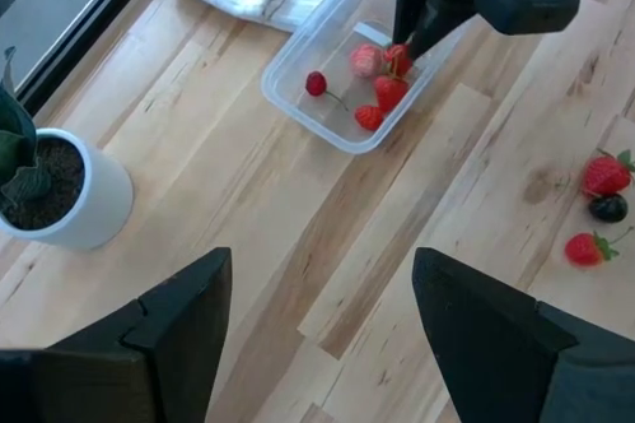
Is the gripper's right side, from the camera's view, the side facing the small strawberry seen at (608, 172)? yes
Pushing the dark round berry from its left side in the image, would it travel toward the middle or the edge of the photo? the edge
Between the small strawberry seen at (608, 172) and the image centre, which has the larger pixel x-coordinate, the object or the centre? the object
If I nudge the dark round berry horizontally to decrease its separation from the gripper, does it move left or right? left
